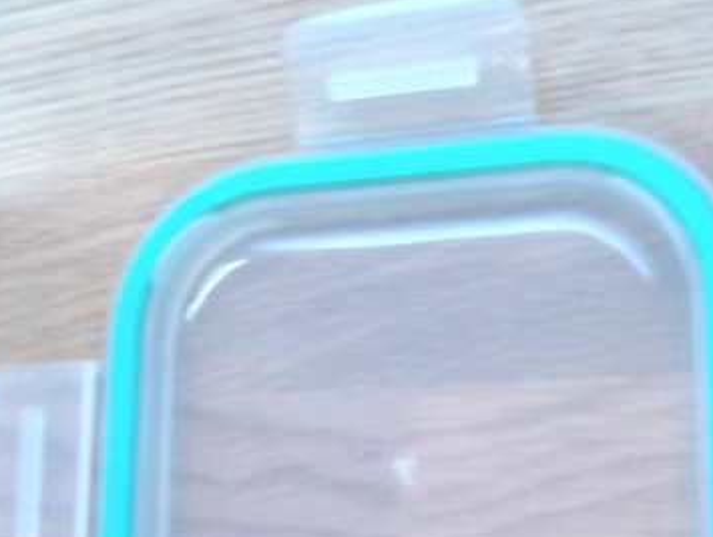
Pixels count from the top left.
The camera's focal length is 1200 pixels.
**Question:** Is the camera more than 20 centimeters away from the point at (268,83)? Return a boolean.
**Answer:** true

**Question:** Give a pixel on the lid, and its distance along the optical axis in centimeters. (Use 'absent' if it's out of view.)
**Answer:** (432,481), 23 centimeters

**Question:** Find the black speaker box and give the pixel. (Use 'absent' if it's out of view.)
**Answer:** absent

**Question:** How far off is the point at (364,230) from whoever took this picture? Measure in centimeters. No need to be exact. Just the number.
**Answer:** 25

